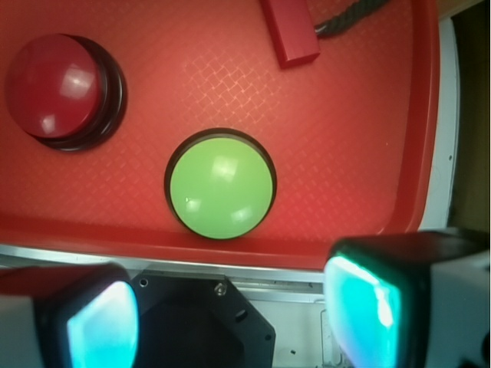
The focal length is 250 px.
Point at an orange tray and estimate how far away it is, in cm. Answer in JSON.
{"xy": [343, 122], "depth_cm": 20.5}
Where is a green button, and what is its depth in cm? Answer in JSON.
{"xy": [222, 189], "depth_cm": 17.2}
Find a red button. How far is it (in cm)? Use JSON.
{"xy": [54, 91], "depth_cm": 16.1}
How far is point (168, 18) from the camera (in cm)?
18.9
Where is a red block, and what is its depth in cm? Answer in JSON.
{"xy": [288, 19], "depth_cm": 18.0}
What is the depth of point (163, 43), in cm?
19.1
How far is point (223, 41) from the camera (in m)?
0.193
